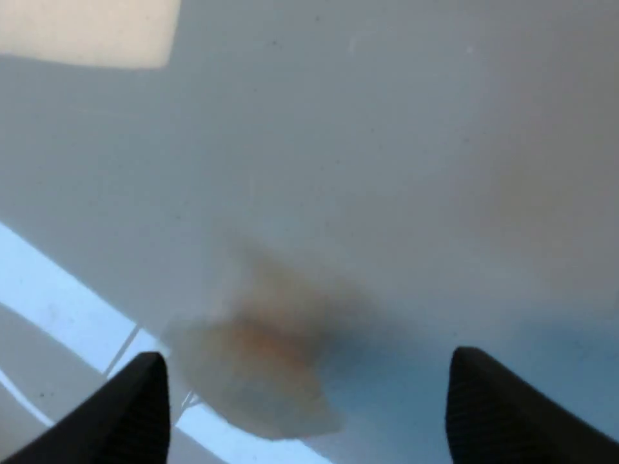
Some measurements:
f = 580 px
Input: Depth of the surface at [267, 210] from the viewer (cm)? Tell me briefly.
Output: 14.3 cm.
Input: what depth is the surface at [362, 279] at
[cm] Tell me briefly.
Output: Approximately 14.6 cm.
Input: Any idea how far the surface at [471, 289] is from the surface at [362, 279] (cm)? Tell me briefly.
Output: ~2.6 cm
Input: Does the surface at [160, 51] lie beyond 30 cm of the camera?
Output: no
